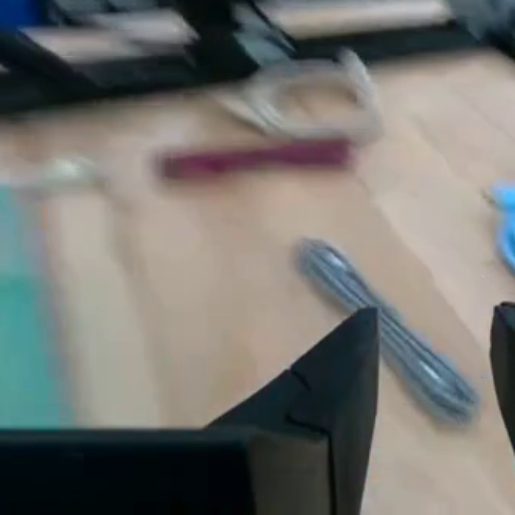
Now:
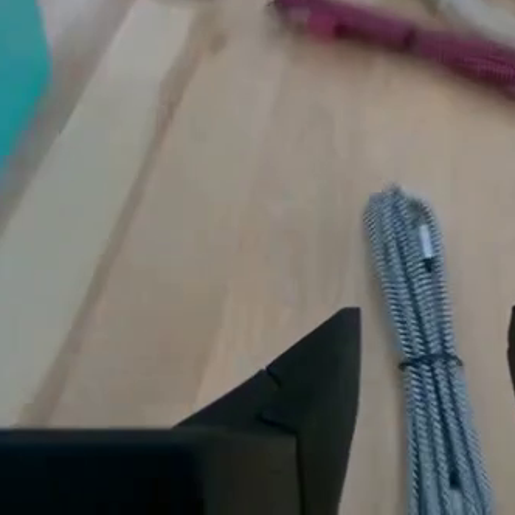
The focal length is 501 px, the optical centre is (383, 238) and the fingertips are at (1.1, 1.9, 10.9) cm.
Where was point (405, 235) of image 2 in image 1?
[328, 263]
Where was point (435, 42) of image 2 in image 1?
[274, 152]
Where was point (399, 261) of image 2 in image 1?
[337, 281]
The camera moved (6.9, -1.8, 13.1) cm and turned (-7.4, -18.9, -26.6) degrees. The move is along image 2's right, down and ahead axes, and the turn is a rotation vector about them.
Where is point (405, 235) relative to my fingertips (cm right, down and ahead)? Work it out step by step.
Match in image 1: (328, 263)
Lens distortion: small
Without the rotation = (328, 263) rotated by (7.4, 18.9, 26.6) degrees = (499, 211)
Disparity in x = 499 - 405 = 94 px
Pixels from centre = 499 - 383 = 116 px
Depth = (focal length * move right - pixels from centre * move ahead) / disparity = (501 * 6.9 - 116 * 13.1) / 94 = (3456.9 - 1519.6) / 94 = 1937.3 / 94 = 20.6 cm
Right of the camera = (x - centre x) * depth / focal length = (405 - 383) * 20.6 / 501 = 0.9 cm
Down from the camera = (y - centre y) * depth / focal length = (235 - 238) * 20.6 / 501 = -0.1 cm
Offset = (right, down, depth) - fingertips = (0.9, -0.1, 20.6) - (1.1, 1.9, 10.9) = (-0.2, -2.0, 9.7) cm
Between the fingers? no
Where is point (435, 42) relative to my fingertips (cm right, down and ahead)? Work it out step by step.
Match in image 1: (274, 152)
Lens distortion: small
Without the rotation = (274, 152) rotated by (7.4, 18.9, 26.6) degrees = (502, 83)
Disparity in x = 502 - 435 = 67 px
Pixels from centre = 502 - 383 = 119 px
Depth = (focal length * move right - pixels from centre * move ahead) / disparity = (501 * 6.9 - 119 * 13.1) / 67 = (3456.9 - 1558.9) / 67 = 1898 / 67 = 28.3 cm
Right of the camera = (x - centre x) * depth / focal length = (435 - 383) * 28.3 / 501 = 2.9 cm
Down from the camera = (y - centre y) * depth / focal length = (42 - 238) * 28.3 / 501 = -11.1 cm
Offset = (right, down, depth) - fingertips = (2.9, -11.1, 28.3) - (1.1, 1.9, 10.9) = (1.8, -13.0, 17.4) cm
Between the fingers? no
